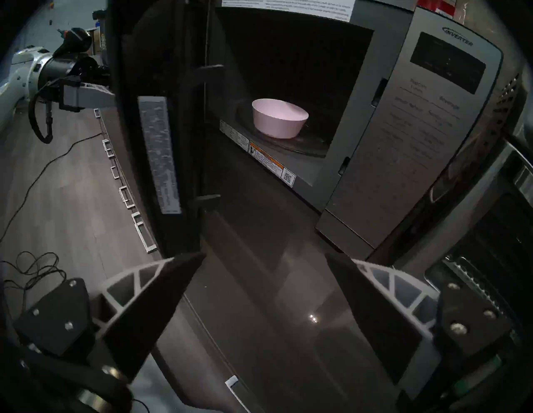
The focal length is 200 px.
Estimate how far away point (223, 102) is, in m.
0.51
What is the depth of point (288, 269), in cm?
27.1
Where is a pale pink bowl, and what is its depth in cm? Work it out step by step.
Location: (280, 119)
Opposite edges: (253, 111), (302, 126)
Span in pixels = √((302 - 253)² + (126 - 111)²) = 51 px
Physical span ≈ 10.1 cm
Distance from the camera = focal length × physical span / span in pixels = 200 × 10.1 / 51 = 39.6 cm
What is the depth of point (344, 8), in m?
0.19
